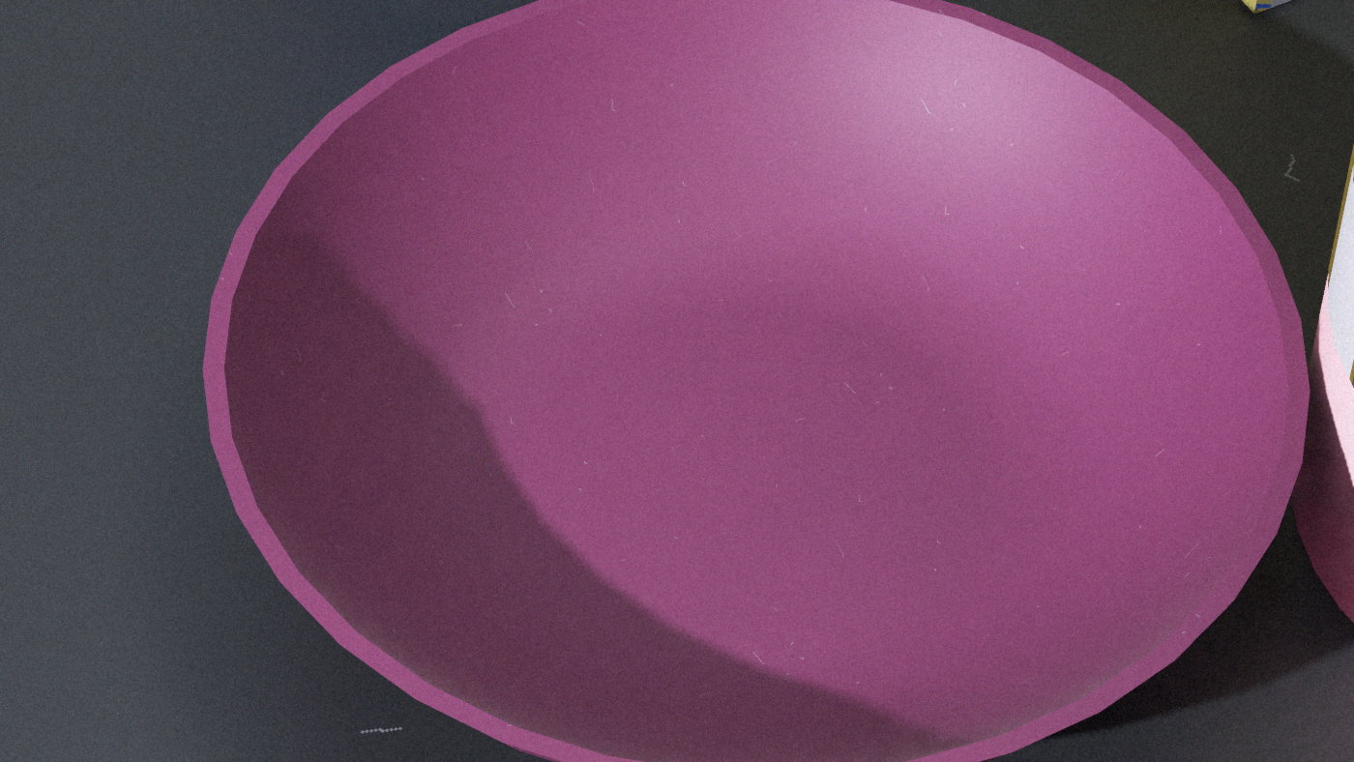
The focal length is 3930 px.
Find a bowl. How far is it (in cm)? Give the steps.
Position in the image: (756, 381)
Edge pixels: (204, 381), (1308, 381)
Apparent size = 1308 - 204 = 1104 px
Physical size ≈ 15.5 cm
Depth = focal length × physical size / apparent size = 3930 × 15.5 / 1104 = 55.2 cm
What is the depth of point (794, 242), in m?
0.608
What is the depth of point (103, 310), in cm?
60.5
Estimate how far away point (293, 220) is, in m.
0.577
